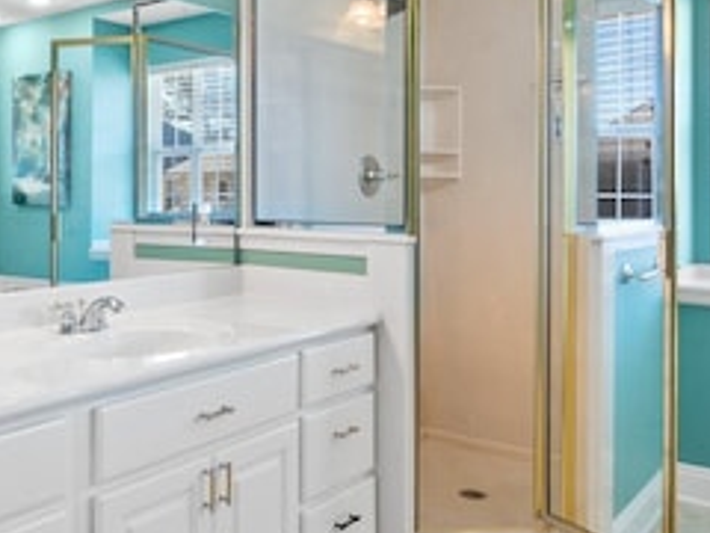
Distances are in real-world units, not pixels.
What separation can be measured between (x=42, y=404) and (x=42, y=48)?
1.13m

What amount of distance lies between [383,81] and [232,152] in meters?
0.60

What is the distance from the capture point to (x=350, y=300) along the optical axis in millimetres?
2733

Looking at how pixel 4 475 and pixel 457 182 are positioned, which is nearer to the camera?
pixel 4 475

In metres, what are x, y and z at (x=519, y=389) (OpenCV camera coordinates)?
(0.67, 0.50, 3.73)

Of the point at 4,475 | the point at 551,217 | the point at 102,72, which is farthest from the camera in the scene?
the point at 551,217

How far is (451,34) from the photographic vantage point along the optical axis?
3.85 metres

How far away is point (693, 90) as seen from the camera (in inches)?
150

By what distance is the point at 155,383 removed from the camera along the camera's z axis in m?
1.81

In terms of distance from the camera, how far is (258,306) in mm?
2753

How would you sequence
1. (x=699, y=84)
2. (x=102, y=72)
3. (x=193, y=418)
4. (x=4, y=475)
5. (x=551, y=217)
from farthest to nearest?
(x=699, y=84)
(x=551, y=217)
(x=102, y=72)
(x=193, y=418)
(x=4, y=475)

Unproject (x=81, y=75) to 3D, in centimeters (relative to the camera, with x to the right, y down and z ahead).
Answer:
(-81, -57, 231)

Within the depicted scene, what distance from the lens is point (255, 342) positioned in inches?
83.4

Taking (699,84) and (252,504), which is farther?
(699,84)

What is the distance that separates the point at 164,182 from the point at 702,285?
2.28 metres

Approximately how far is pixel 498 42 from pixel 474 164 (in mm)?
566

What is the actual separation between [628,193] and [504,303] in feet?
3.34

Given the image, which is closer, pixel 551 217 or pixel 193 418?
pixel 193 418

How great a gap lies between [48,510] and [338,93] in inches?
76.4

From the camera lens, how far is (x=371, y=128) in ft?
9.94

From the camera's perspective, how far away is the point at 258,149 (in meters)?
3.00

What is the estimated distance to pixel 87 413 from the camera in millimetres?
1652

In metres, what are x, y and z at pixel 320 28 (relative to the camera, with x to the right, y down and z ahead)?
(-0.14, -0.90, 3.00)
